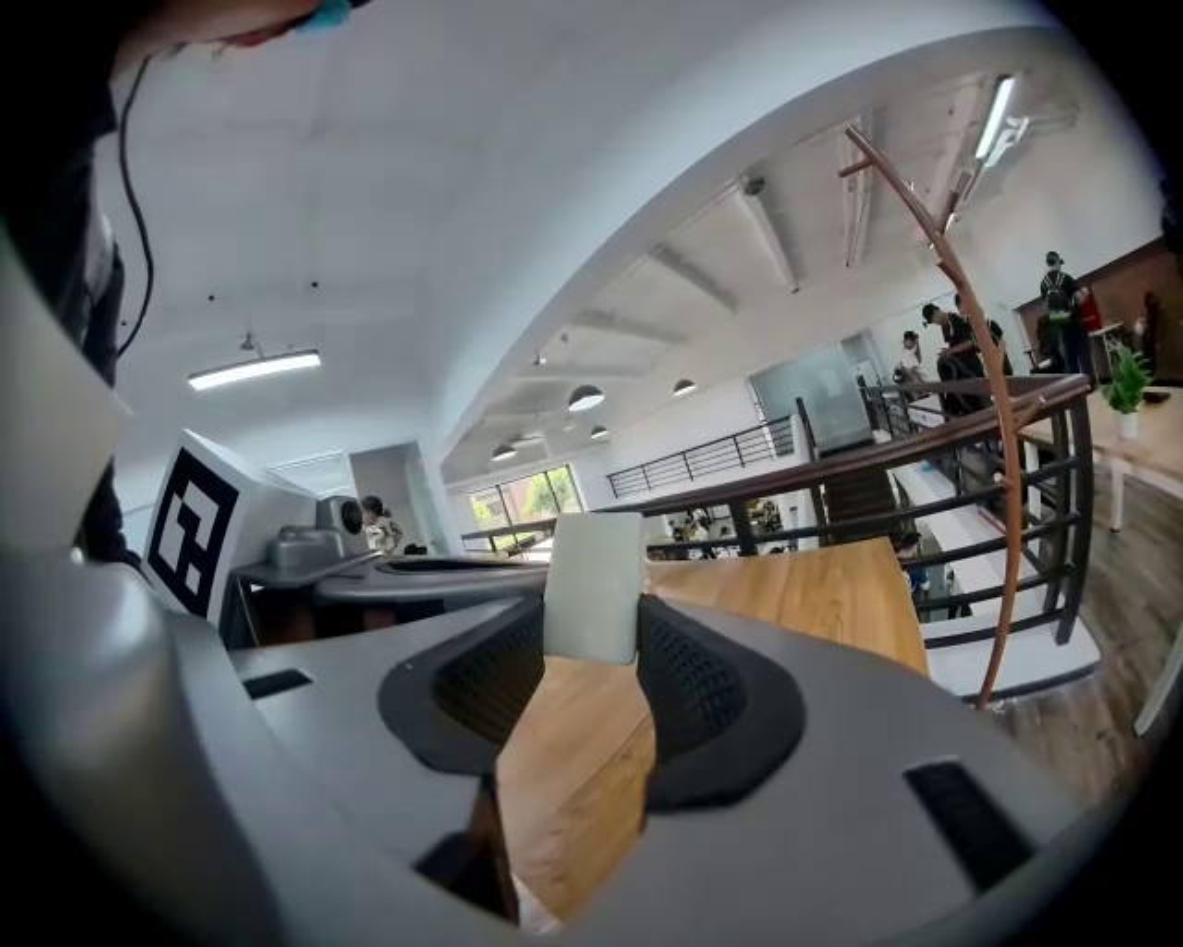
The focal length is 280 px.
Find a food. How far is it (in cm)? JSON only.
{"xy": [597, 585], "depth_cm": 10.0}
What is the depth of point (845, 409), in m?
4.09
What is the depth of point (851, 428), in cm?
406.5
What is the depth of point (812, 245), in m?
2.95
